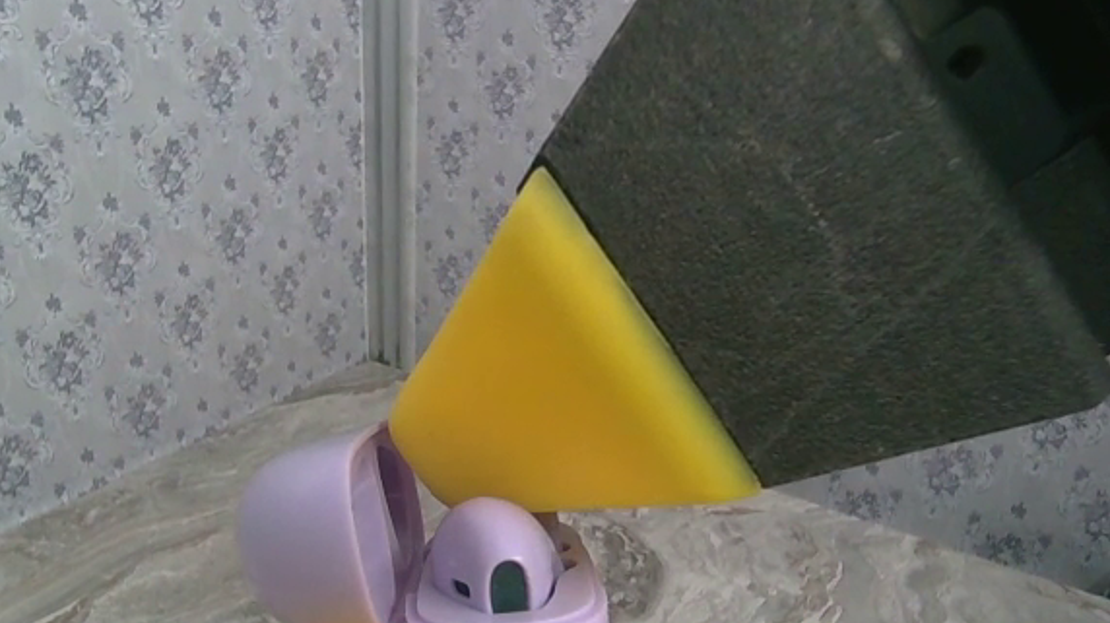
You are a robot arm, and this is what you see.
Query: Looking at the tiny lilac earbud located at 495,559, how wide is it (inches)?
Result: About 0.5 inches.
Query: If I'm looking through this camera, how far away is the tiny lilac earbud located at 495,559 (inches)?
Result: The depth is 2.8 inches.
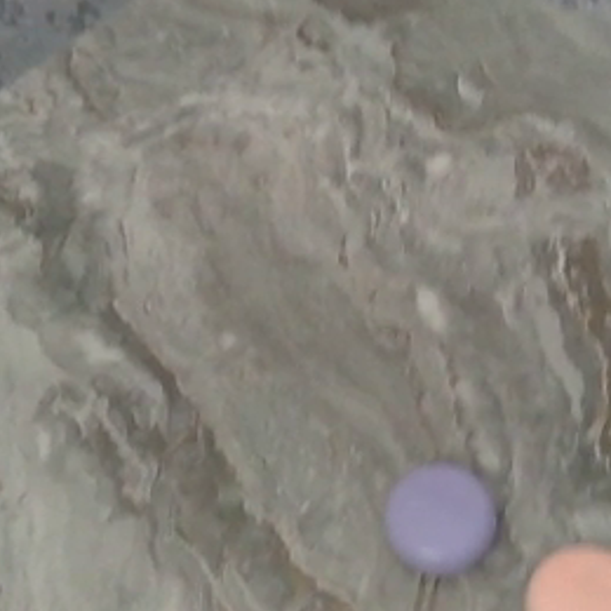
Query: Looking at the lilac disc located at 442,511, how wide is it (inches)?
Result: About 1.9 inches.
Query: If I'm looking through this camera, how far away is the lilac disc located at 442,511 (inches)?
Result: The depth is 15.8 inches.
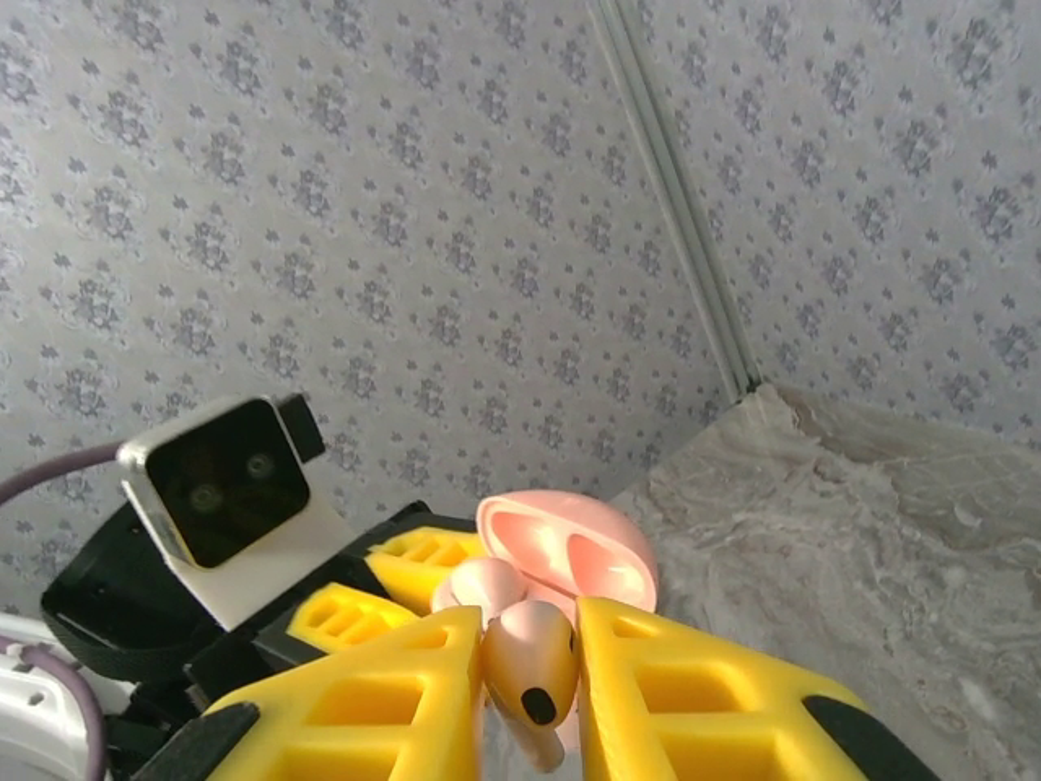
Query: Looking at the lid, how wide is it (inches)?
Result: About 0.8 inches.
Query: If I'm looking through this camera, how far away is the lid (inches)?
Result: The depth is 5.3 inches.
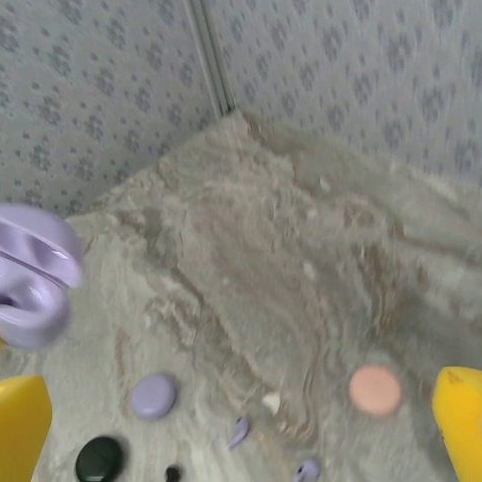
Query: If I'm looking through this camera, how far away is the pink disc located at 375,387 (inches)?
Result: The depth is 14.9 inches.
